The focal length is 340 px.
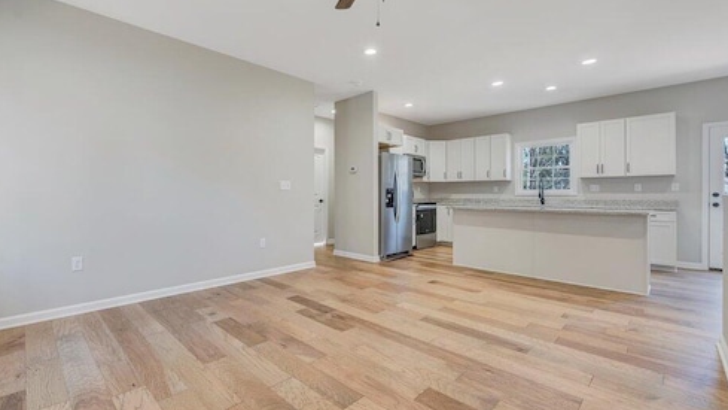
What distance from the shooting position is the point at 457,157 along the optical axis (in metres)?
7.39

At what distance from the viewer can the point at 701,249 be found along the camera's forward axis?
5387 mm

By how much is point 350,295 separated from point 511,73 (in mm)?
3661

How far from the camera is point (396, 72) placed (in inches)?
179

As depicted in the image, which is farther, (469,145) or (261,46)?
(469,145)

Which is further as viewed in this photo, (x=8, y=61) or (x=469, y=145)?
(x=469, y=145)

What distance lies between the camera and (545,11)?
316 centimetres

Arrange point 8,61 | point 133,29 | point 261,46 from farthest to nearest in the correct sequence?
point 261,46
point 133,29
point 8,61

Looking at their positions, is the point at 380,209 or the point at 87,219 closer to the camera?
the point at 87,219

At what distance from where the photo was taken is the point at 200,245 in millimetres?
3530

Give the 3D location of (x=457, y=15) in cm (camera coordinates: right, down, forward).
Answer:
(83, -174, 315)

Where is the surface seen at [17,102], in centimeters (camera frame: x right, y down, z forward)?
(-281, -83, 235)

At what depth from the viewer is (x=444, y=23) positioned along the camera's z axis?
3281mm

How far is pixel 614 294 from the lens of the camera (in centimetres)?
387

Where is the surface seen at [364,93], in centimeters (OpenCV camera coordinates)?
(-5, -181, 538)

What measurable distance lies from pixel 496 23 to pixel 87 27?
12.5 ft

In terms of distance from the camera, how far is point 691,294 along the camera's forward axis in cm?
402

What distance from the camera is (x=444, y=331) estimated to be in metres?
2.69

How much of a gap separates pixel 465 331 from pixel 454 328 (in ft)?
0.27

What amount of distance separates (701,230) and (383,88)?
16.2 ft

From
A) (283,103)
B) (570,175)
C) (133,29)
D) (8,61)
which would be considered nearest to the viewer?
(8,61)

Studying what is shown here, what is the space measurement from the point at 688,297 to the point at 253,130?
502 centimetres

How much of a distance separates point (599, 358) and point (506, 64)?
11.3ft
